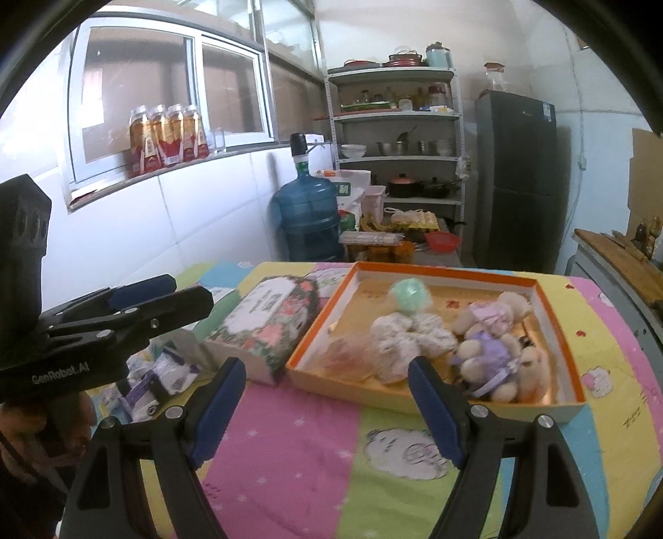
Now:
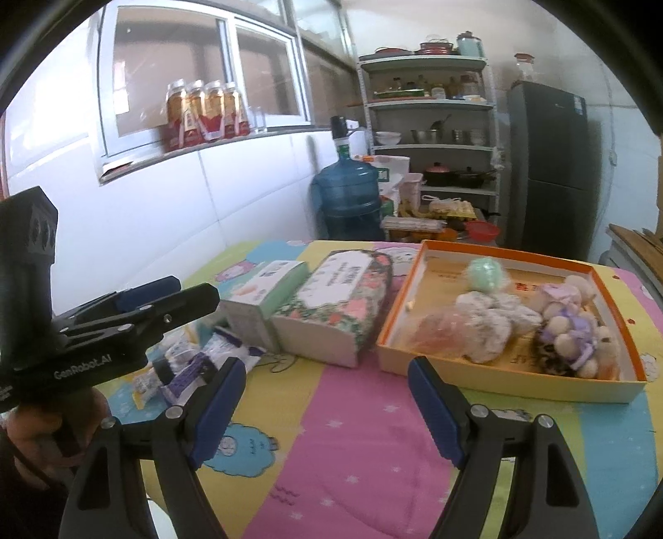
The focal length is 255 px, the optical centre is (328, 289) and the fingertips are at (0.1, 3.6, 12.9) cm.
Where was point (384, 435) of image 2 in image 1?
[292, 445]
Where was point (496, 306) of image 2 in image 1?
[413, 328]
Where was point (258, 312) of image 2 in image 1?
[193, 336]
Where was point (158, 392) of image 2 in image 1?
[119, 403]
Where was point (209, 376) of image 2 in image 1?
[155, 389]
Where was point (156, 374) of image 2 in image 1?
[117, 388]
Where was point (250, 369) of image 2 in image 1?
[190, 384]
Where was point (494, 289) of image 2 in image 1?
[415, 310]
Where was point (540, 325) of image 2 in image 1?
[452, 348]
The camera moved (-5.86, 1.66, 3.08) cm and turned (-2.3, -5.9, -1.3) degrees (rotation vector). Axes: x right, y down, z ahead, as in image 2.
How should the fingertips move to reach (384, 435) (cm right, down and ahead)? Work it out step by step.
Same point in image 1: (292, 445)
Lens distortion: too large to triangulate
Depth ≈ 17.0 cm
Right of the camera ≈ 4.3 cm
Down from the camera ≈ 11.2 cm
From the fingertips = (right, down, depth) - fingertips = (4.3, 11.2, 17.0) - (0.1, 3.6, 12.9) = (4.2, 7.6, 4.1) cm
Between the fingers? no
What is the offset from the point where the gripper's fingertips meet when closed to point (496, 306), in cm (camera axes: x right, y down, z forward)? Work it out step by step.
Same point in image 1: (413, 328)
Lens distortion: too large to triangulate
Depth ≈ 23.4 cm
Right of the camera ≈ 18.3 cm
Down from the camera ≈ 1.8 cm
From the fingertips = (right, down, depth) - fingertips = (18.3, 1.8, 23.4) - (0.1, 3.6, 12.9) = (18.2, -1.8, 10.5) cm
Between the fingers? no
